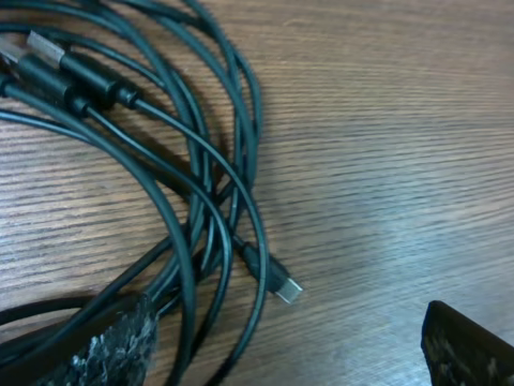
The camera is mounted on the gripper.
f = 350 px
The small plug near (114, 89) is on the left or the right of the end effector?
Left

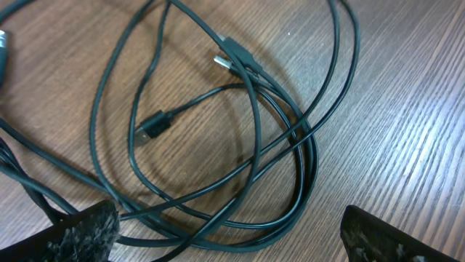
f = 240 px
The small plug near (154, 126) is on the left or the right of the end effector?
Left

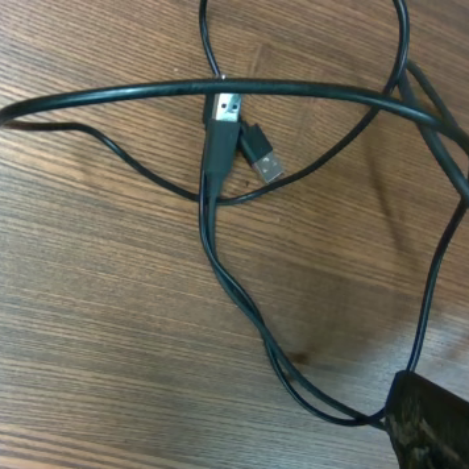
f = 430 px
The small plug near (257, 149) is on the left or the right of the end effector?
Right

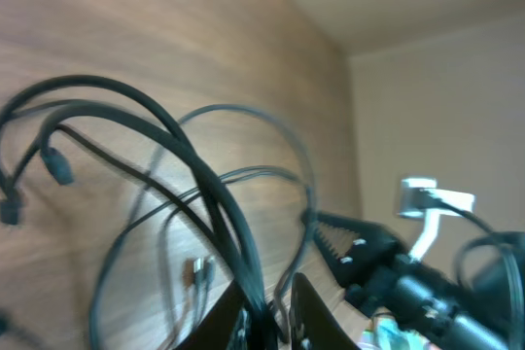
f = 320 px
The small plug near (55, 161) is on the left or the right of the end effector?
Left

